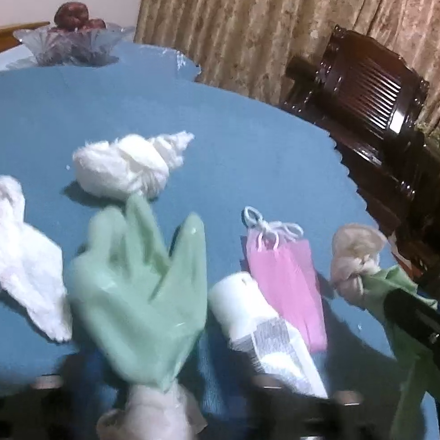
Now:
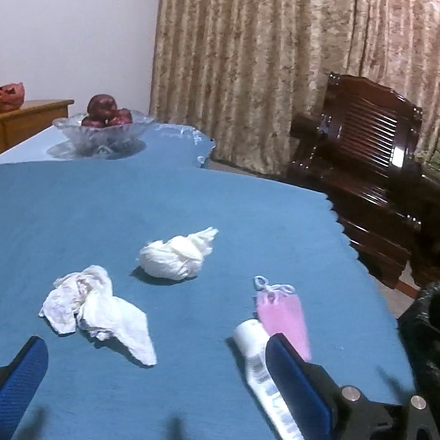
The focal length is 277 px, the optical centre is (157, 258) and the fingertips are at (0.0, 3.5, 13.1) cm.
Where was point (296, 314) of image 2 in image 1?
[305, 270]
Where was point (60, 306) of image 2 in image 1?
out of view
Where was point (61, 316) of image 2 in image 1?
out of view
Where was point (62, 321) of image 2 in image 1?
out of view
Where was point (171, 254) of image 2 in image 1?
[117, 159]
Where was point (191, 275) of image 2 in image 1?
[149, 195]
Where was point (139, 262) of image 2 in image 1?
[72, 172]
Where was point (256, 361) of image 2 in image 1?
[245, 347]
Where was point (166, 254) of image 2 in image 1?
[110, 158]
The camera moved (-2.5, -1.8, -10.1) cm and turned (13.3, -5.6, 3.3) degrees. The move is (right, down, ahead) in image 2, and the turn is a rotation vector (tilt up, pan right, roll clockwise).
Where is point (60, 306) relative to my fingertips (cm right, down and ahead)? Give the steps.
Same point in image 1: out of view, so can't triangulate
Estimated depth ~ 24.3 cm
Right of the camera ~ -9.0 cm
Down from the camera ~ 4.5 cm
Offset = (right, down, depth) - fingertips = (-9.0, 4.5, 24.3) - (0.0, 3.5, 13.1) = (-9.0, 1.0, 11.2) cm
Is that point where the fingertips would close? no
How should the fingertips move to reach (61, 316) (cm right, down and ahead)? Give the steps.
Same point in image 1: out of view, so can't triangulate
Estimated depth ~ 24.1 cm
Right of the camera ~ -8.8 cm
Down from the camera ~ 5.4 cm
Offset = (right, down, depth) - fingertips = (-8.8, 5.4, 24.1) - (0.0, 3.5, 13.1) = (-8.8, 1.9, 11.0) cm
Is that point where the fingertips would close? no
